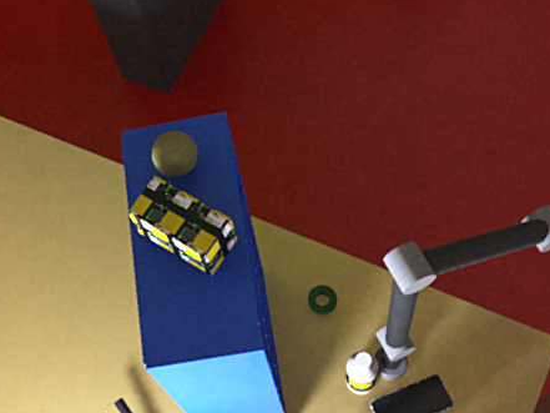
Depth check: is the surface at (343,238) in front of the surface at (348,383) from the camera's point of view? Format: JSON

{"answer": false}

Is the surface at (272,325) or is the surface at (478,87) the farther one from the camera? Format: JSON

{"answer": "surface at (478,87)"}

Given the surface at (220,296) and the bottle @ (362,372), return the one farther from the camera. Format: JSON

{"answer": "bottle @ (362,372)"}

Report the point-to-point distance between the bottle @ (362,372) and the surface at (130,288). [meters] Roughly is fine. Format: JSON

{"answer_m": 0.6}

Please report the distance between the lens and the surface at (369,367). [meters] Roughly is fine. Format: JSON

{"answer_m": 1.6}

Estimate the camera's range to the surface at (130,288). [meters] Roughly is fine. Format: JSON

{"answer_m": 1.9}

